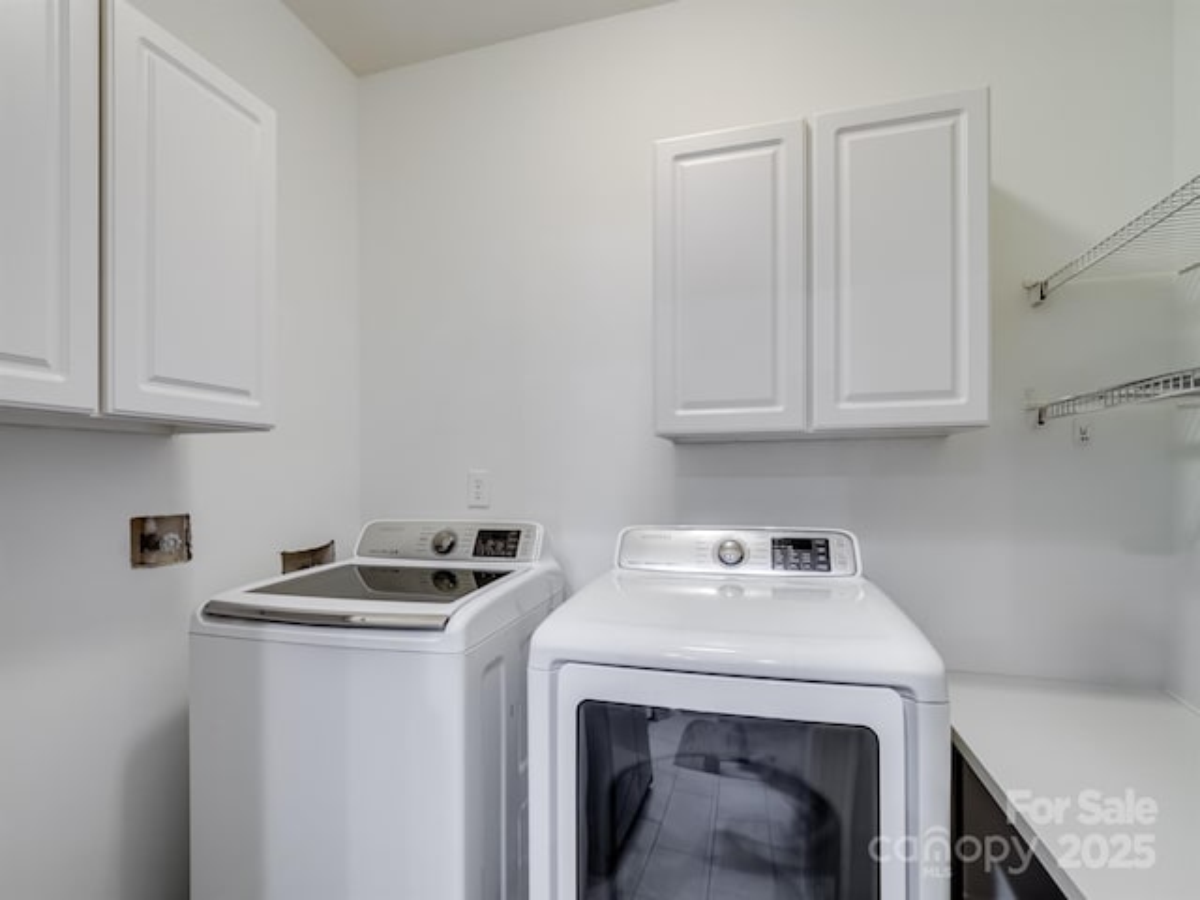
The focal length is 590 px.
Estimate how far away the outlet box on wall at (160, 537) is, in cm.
145.6
